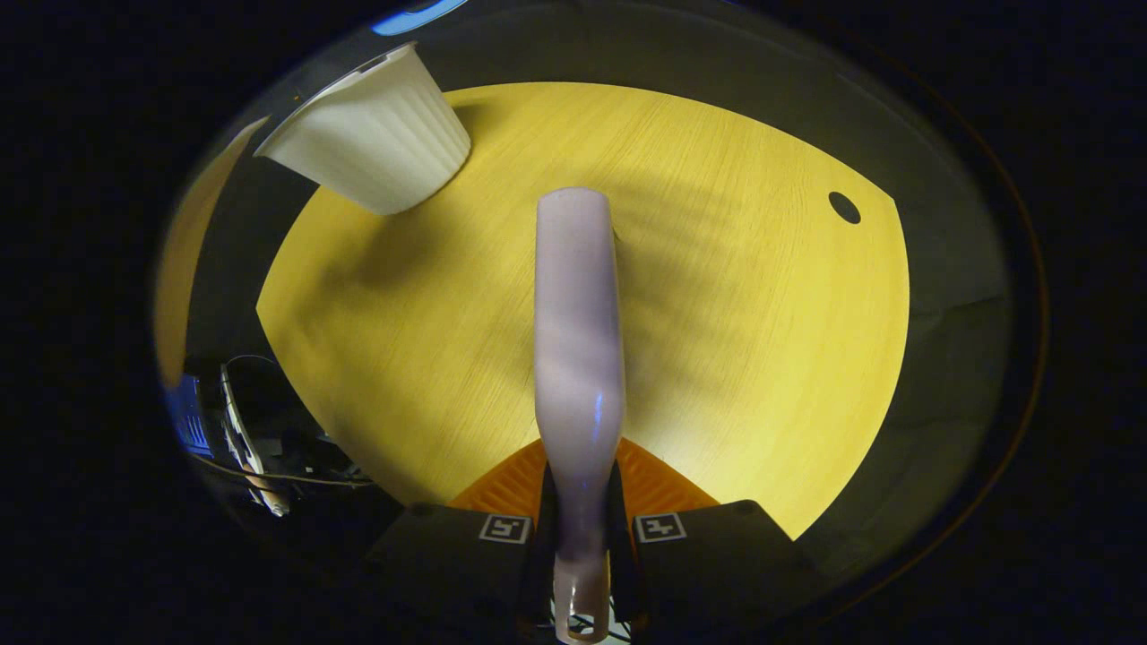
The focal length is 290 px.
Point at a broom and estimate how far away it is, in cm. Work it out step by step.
Position in the image: (578, 340)
Opposite edges: (536, 416), (623, 415)
Apparent size = sqrt((623 - 536)^2 + (416 - 415)^2) = 87 px
Real size: about 3.2 cm
Distance from the camera = focal length * real size / apparent size = 290 * 3.2 / 87 = 10.7 cm
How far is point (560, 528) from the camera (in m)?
0.093
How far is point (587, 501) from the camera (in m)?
0.095
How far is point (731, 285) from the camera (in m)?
0.170
